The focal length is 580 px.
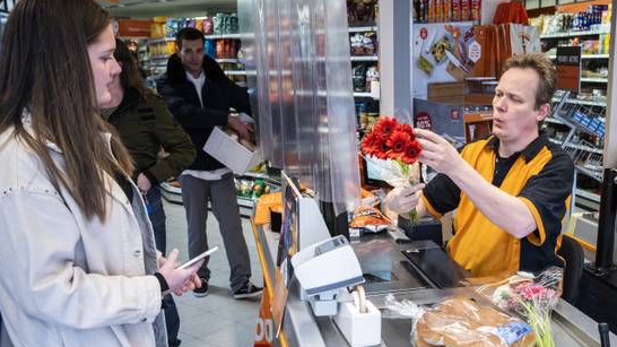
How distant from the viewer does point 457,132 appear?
3.31 m

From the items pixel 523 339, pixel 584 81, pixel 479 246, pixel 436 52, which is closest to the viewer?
pixel 523 339

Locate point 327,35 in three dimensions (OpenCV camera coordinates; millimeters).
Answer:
(49, -353, 1488)

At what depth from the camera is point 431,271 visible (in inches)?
74.6

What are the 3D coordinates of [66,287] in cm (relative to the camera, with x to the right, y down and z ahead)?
(-54, 26, 131)

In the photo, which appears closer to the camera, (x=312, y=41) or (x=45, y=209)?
(x=45, y=209)

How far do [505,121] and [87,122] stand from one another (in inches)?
54.6

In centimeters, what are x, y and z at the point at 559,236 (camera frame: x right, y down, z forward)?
(91, 23, 204)

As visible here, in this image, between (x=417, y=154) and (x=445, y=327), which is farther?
(x=417, y=154)

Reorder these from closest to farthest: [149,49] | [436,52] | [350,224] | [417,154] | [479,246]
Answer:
[417,154], [479,246], [350,224], [436,52], [149,49]

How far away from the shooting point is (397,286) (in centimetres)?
179

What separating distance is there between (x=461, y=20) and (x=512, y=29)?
0.32 metres

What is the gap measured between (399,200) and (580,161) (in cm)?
612

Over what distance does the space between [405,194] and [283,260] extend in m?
0.53

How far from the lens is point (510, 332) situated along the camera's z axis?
1.28 m

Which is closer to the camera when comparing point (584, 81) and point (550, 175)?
point (550, 175)

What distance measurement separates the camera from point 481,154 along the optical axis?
7.43 feet

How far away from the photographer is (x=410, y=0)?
9.64 feet

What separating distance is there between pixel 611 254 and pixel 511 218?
0.85 metres

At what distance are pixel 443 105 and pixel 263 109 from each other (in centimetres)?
121

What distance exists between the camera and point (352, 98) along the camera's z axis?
148cm

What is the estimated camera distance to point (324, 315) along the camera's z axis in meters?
1.55

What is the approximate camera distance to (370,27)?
573 centimetres
